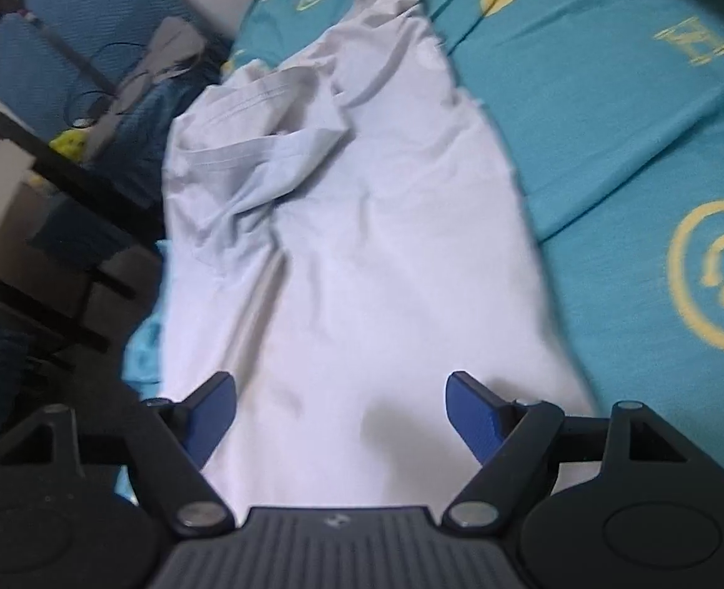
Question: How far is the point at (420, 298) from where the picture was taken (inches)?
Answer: From the viewpoint of this photo, the point at (420, 298) is 9.0 in away.

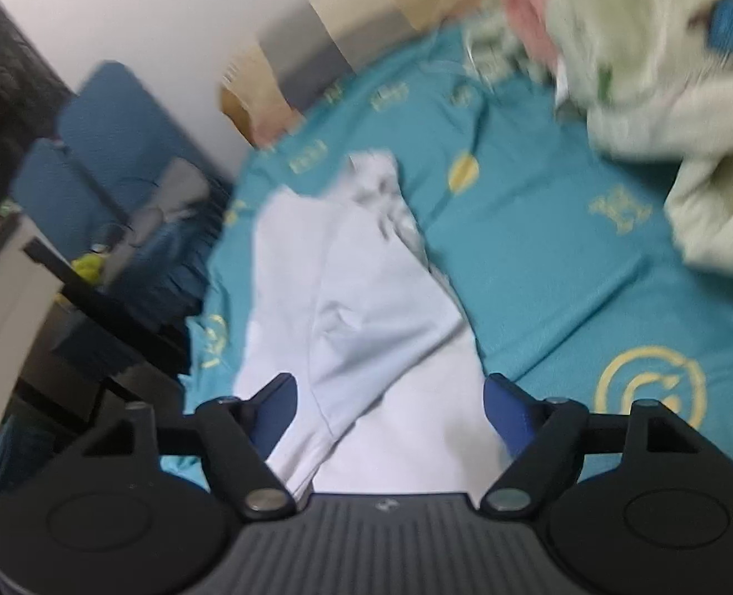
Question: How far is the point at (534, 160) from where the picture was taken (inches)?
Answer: From the viewpoint of this photo, the point at (534, 160) is 15.7 in away.

